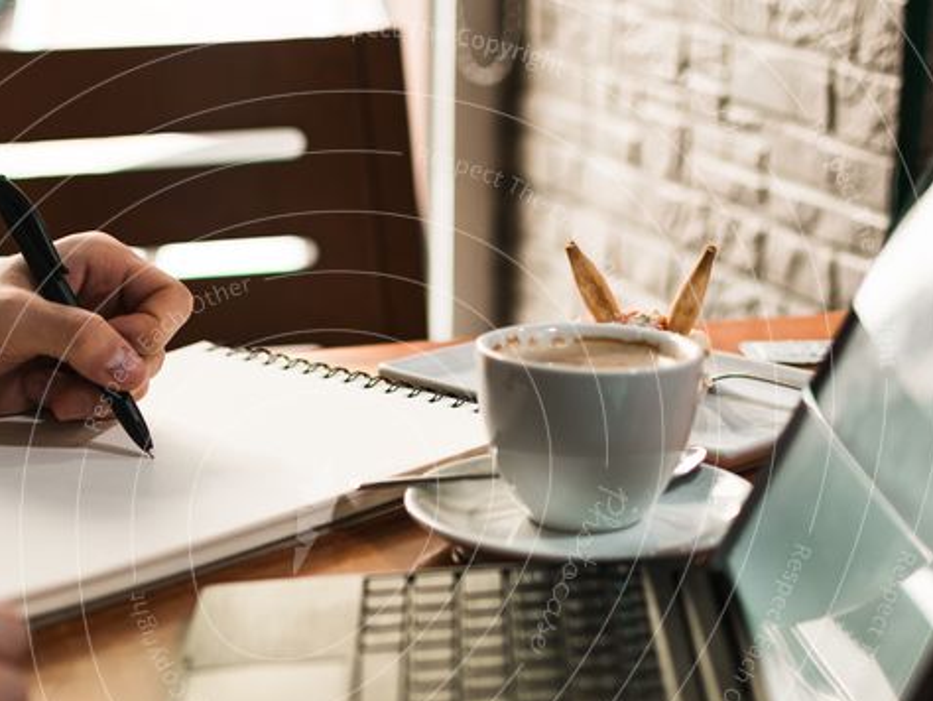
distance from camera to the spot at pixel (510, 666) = 838 mm
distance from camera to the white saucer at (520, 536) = 924 mm
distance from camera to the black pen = 1080 mm
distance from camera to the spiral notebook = 973 mm
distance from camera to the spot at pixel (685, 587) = 887 mm
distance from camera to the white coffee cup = 905 mm
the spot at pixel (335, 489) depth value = 969 mm
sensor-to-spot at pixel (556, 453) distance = 913 mm
